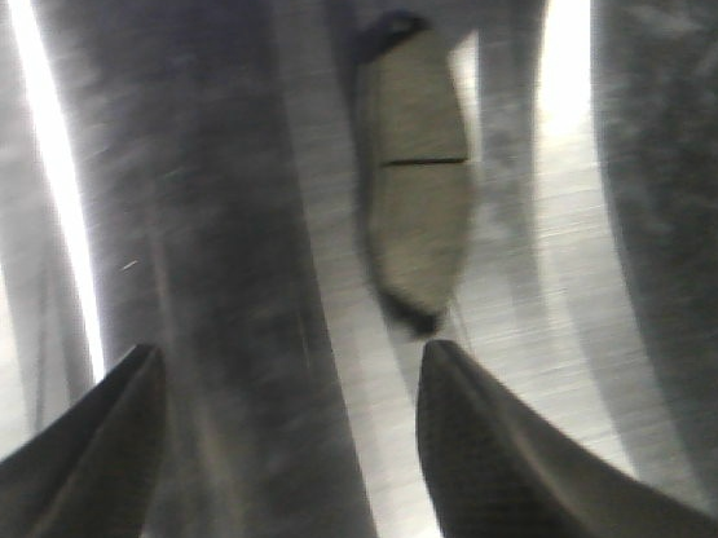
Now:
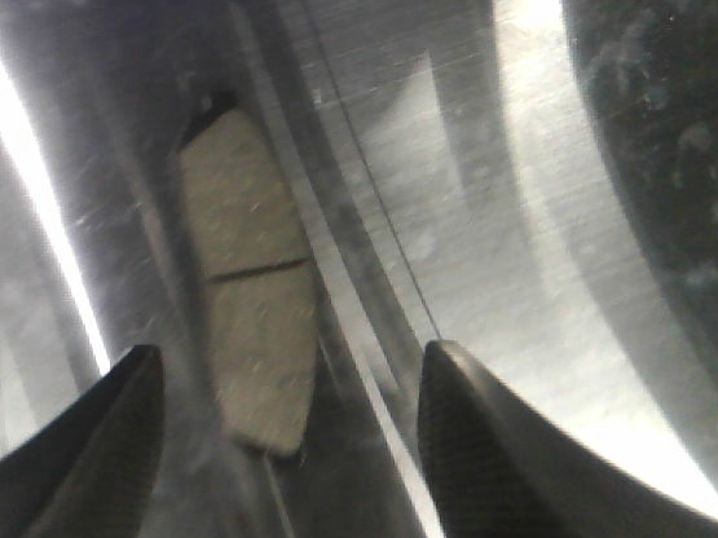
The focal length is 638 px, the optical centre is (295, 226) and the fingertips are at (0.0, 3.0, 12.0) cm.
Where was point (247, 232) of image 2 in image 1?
[425, 128]
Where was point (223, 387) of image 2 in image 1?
[388, 250]
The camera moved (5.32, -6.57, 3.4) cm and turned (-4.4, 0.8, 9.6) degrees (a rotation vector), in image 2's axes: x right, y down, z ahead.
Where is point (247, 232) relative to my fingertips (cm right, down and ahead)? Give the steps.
In image 1: (425, 128)
Lens distortion: small
With the camera's turn undone = (425, 128) rotated by (4.4, -0.8, -9.6) degrees = (395, 58)
Shift in y = 58 - 232 = -174 px
Pixels from centre = 58 - 226 = -168 px
Depth = (focal length · move down - pixels from centre · move ahead) / shift = (638 · (-6.57) - (-168) · 3.4) / (-174) = (-4191.66 - (-571.2)) / (-174) = -3620.46 / (-174) = 20.8 cm
Right of the camera = (x - centre x) · depth / focal length = (247 - 295) · 20.8 / 638 = -1.6 cm
Down from the camera = (y - centre y) · depth / focal length = (232 - 226) · 20.8 / 638 = 0.2 cm
Offset = (right, down, depth) - fingertips = (-1.6, 0.2, 20.8) - (0.0, 3.0, 12.0) = (-1.6, -2.8, 8.8) cm
Between the fingers? no
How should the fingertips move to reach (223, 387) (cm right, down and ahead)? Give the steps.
In image 1: (388, 250)
Lens distortion: small
With the camera's turn undone = (388, 250) rotated by (4.4, -0.8, -9.6) degrees = (378, 186)
Shift in y = 186 - 387 = -201 px
Pixels from centre = 186 - 226 = -40 px
Depth = (focal length · move down - pixels from centre · move ahead) / shift = (638 · (-6.57) - (-40) · 3.4) / (-201) = (-4191.66 - (-136)) / (-201) = -4055.66 / (-201) = 20.2 cm
Right of the camera = (x - centre x) · depth / focal length = (223 - 295) · 20.2 / 638 = -2.3 cm
Down from the camera = (y - centre y) · depth / focal length = (387 - 226) · 20.2 / 638 = 5.1 cm
Offset = (right, down, depth) - fingertips = (-2.3, 5.1, 20.2) - (0.0, 3.0, 12.0) = (-2.3, 2.1, 8.2) cm
Between the fingers? no
